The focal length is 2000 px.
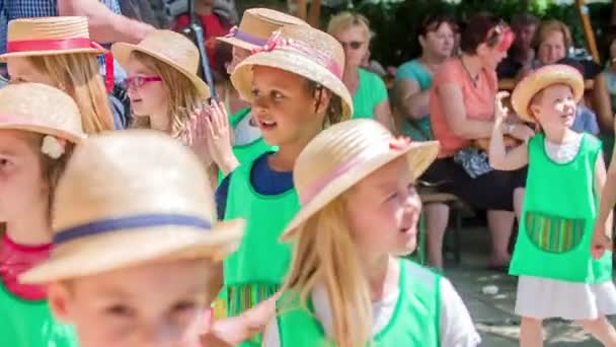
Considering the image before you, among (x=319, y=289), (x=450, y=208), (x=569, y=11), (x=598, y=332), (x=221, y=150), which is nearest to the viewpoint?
(x=319, y=289)

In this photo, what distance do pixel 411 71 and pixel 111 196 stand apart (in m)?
10.7

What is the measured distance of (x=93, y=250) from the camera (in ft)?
9.93

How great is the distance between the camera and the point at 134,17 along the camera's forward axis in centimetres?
912

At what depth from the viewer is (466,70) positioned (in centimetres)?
1302

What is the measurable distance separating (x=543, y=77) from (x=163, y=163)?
21.3ft

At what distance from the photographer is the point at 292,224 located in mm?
4628

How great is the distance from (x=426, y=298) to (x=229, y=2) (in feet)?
28.0

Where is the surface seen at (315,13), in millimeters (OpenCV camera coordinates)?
(54, -1125, 14104)

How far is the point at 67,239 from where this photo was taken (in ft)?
10.2

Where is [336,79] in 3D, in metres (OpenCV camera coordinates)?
(0.09, -0.29, 6.27)

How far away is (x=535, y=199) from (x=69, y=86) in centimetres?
365

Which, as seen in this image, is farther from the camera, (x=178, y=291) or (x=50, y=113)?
(x=50, y=113)

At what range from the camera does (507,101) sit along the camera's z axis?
14.0m

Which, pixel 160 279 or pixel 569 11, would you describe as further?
pixel 569 11

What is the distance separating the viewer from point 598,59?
51.1 feet

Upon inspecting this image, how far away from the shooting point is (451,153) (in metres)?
12.9

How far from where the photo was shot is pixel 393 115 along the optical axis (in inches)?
535

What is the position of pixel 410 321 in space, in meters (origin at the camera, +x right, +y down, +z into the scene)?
(0.24, 0.34, 4.61)

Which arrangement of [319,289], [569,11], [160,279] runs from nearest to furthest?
1. [160,279]
2. [319,289]
3. [569,11]

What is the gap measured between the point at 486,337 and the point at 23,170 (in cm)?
618

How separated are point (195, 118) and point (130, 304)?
3854 mm
